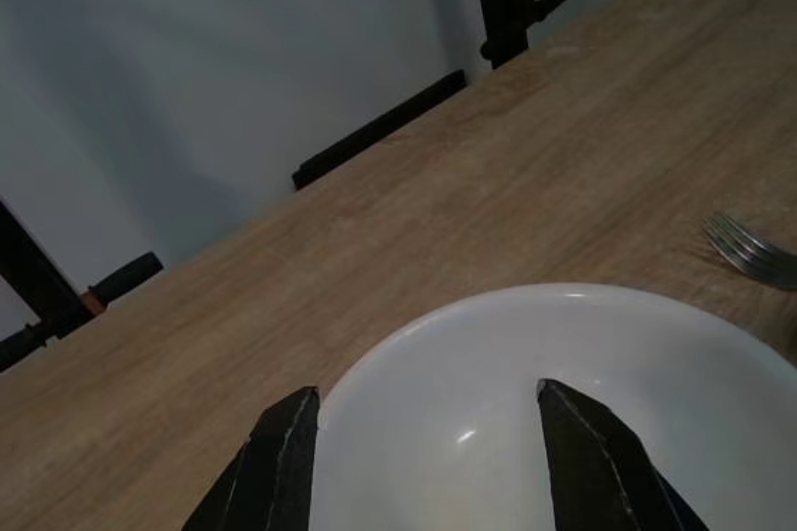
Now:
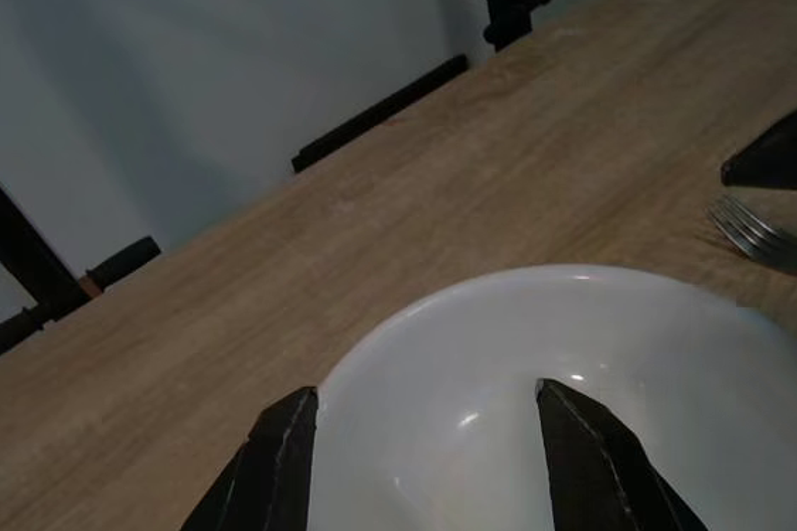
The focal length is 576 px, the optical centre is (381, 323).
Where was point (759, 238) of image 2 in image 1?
[751, 254]
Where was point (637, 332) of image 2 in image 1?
[632, 348]
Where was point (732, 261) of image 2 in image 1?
[725, 276]
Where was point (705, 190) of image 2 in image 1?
[698, 207]
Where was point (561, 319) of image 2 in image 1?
[557, 336]
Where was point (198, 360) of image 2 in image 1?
[201, 377]
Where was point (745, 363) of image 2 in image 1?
[737, 379]
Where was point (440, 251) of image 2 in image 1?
[439, 267]
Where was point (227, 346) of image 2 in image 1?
[229, 362]
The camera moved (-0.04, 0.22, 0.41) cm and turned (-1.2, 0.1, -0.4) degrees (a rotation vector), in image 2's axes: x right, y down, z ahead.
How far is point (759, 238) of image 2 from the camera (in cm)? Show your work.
In image 1: (751, 254)
Lens distortion: small
With the camera's turn undone = (751, 254) rotated by (1.2, -0.1, 0.4) degrees = (751, 244)
Disparity in x = 751 − 759 = -8 px, too small to triangulate
Depth by eye ≈ 25.6 cm
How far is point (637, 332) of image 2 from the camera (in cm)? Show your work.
In image 1: (632, 348)
Lens distortion: small
With the camera's turn undone = (632, 348) rotated by (1.2, -0.1, 0.4) degrees = (630, 338)
Disparity in x = 630 − 637 = -7 px, too small to triangulate
Depth by eye ≈ 19.4 cm
